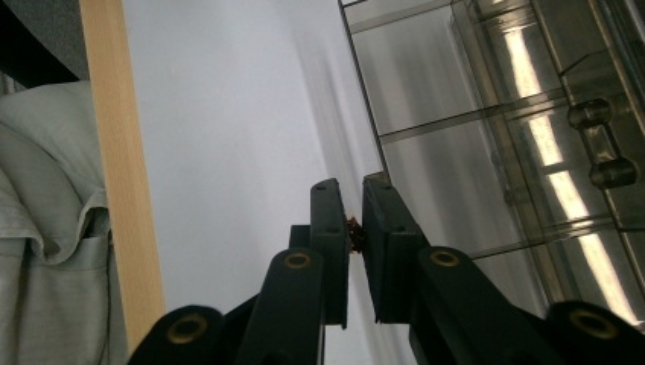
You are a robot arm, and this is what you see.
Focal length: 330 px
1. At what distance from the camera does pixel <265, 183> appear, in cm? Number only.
22.1
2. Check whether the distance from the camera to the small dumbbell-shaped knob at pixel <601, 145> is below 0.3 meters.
yes
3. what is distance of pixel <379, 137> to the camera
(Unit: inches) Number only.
8.7
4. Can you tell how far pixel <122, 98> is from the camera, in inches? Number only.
10.2
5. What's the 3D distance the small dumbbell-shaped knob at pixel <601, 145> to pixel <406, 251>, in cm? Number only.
10.8
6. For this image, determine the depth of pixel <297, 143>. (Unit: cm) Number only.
22.4
